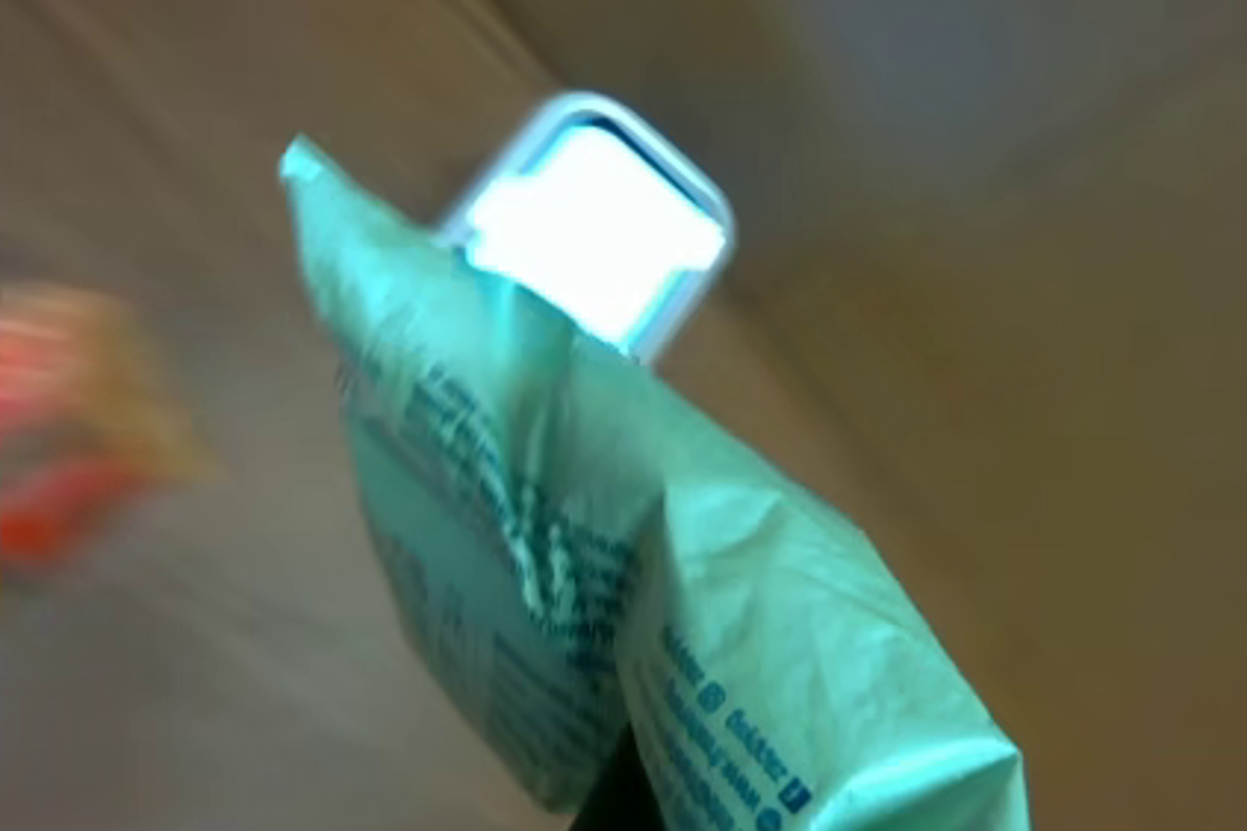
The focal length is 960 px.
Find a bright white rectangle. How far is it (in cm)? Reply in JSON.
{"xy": [588, 207], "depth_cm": 36.8}
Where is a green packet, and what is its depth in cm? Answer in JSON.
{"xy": [670, 640], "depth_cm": 7.1}
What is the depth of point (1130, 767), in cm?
58.6
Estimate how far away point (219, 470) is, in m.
0.34
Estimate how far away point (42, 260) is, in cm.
32.5
